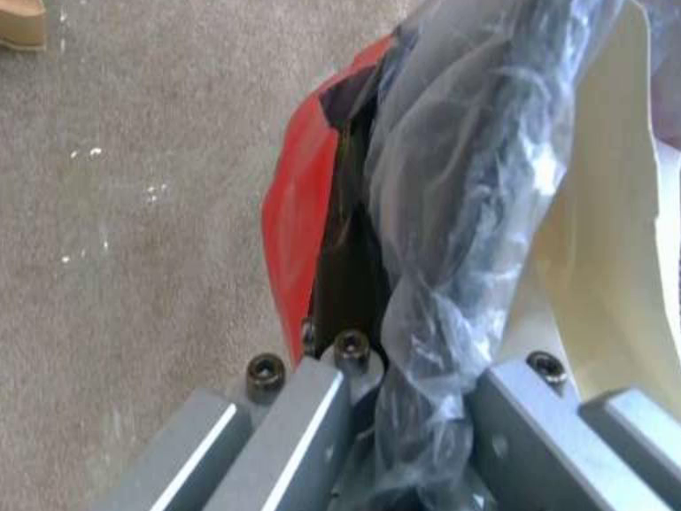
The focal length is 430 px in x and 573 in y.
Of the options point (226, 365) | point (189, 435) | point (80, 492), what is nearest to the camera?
point (189, 435)

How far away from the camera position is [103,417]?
0.354 m

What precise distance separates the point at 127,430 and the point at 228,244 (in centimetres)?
15.6

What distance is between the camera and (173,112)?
1.410ft

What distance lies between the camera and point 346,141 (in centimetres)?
16.3

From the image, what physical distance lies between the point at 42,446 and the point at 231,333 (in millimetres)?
165

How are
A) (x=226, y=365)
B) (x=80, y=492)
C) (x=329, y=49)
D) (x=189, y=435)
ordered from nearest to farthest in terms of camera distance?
(x=189, y=435) < (x=80, y=492) < (x=226, y=365) < (x=329, y=49)

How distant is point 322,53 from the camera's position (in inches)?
20.38

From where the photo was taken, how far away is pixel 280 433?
0.079 m

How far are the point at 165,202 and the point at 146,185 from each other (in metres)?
0.021

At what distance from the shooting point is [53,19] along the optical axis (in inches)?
15.41

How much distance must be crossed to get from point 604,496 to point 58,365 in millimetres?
396

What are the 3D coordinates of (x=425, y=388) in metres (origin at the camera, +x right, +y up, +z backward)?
(0.017, -0.020, -0.087)

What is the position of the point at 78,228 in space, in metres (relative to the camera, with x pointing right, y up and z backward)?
(-0.232, 0.018, -0.376)

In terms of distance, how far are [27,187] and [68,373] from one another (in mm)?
126

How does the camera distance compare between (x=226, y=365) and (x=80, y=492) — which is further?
(x=226, y=365)

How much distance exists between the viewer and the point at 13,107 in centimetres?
36.7

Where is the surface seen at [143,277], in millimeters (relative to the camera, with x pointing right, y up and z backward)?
(-181, -15, -393)

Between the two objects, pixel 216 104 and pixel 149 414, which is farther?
pixel 216 104

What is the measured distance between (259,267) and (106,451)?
0.600 feet

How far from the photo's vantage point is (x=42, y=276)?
0.358 m

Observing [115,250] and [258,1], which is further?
[258,1]

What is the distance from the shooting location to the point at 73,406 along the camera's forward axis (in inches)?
13.75
